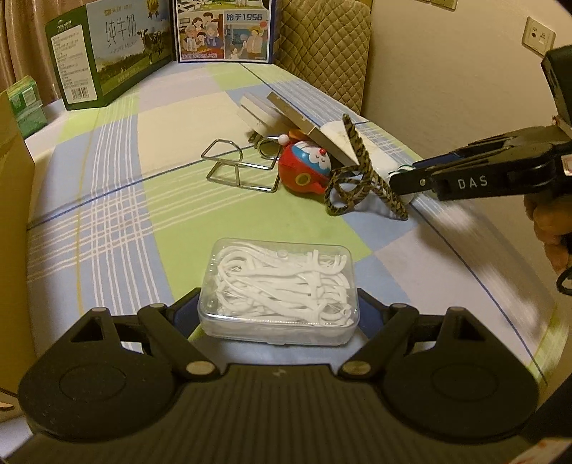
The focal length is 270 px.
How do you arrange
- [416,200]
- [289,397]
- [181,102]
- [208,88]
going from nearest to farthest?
[289,397] < [416,200] < [181,102] < [208,88]

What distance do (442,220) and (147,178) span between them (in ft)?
0.979

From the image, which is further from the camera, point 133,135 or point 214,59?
point 214,59

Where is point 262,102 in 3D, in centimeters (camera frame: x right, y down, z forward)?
(-1.7, -12.6, 25.0)

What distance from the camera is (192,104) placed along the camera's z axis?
35.7 centimetres

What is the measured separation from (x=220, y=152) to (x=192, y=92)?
7.91 inches

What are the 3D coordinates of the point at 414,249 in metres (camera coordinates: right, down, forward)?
(0.114, 0.020, 0.204)

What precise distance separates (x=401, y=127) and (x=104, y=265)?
0.909 meters

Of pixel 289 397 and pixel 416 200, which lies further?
pixel 416 200

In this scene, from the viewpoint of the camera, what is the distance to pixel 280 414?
4.5cm

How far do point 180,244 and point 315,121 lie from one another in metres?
0.243

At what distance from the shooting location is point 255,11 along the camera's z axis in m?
0.409

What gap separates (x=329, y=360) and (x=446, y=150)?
30.91 inches

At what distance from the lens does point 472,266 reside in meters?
0.193

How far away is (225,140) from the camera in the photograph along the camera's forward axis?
29.3 cm

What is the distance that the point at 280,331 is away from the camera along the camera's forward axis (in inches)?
5.04

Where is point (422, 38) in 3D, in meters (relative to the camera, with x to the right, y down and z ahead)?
(0.429, -0.564, 0.565)

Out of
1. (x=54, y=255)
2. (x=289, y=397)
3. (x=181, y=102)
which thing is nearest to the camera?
(x=289, y=397)

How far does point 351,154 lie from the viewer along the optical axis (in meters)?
0.268

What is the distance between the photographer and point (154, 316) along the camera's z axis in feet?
0.283

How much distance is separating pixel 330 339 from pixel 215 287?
2.66 inches

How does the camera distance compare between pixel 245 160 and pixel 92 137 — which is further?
pixel 92 137

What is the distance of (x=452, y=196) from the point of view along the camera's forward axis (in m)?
0.141
